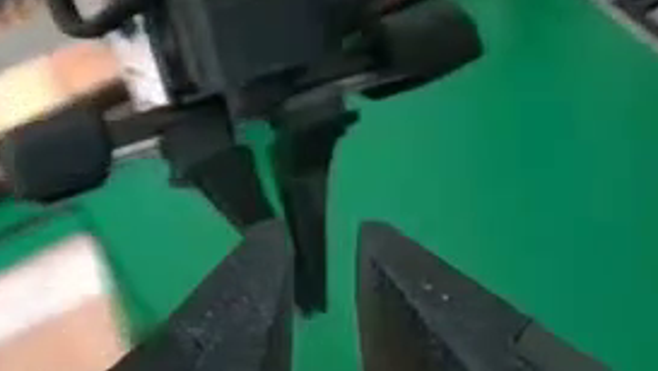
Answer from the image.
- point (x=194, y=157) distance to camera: 281 mm
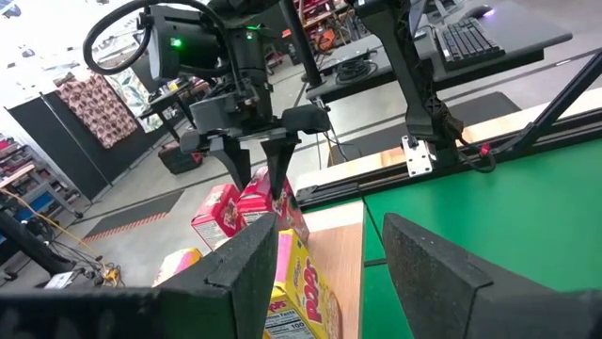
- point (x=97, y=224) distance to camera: 3931 mm
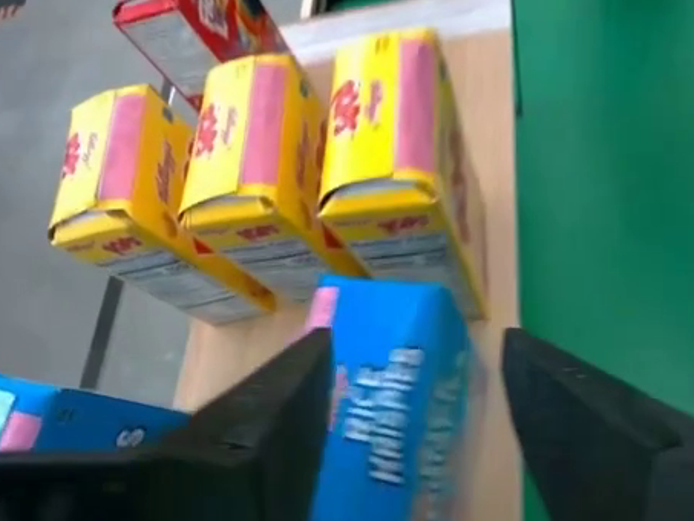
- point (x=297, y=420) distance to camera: 75 mm
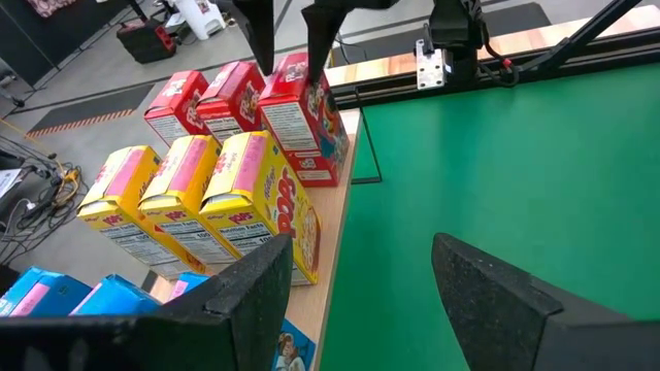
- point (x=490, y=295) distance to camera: 74 mm
